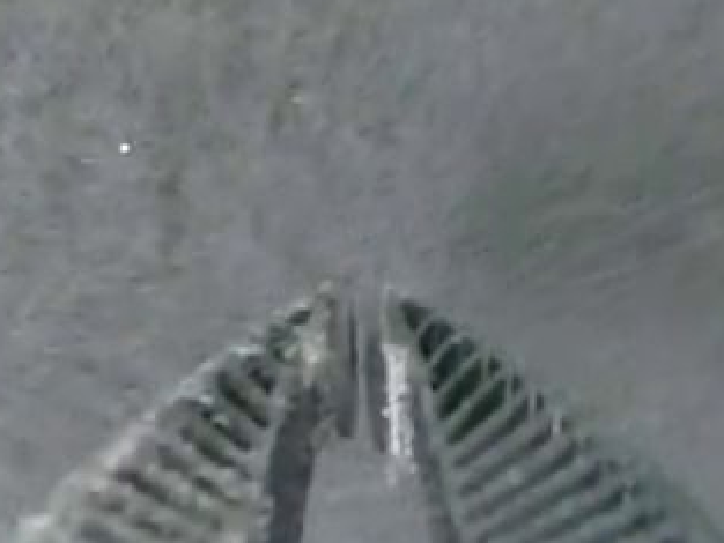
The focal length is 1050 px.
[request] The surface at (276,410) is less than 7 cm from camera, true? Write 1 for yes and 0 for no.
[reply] 0
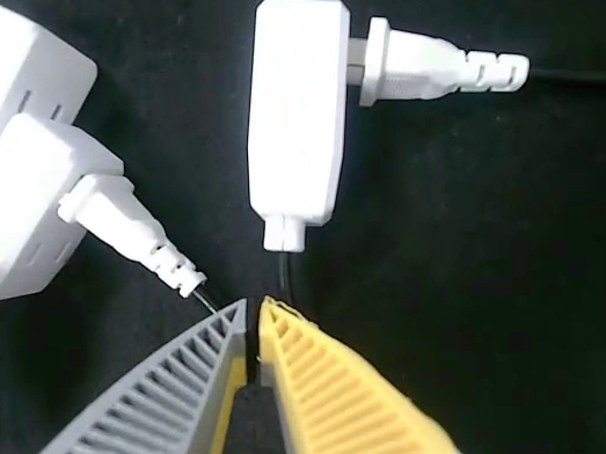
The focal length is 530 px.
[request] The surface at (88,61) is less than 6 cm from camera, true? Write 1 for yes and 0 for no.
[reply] 0
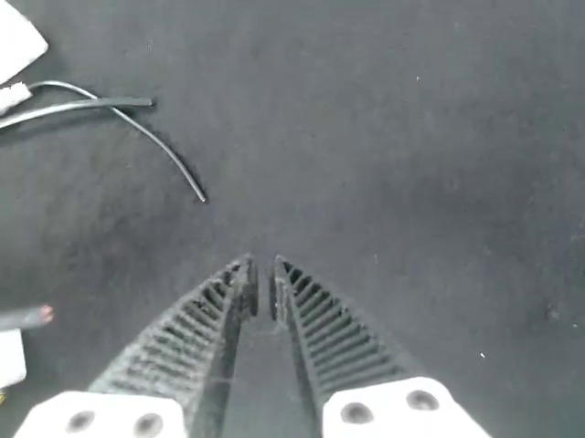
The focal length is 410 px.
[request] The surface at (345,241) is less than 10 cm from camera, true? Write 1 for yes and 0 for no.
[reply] 0
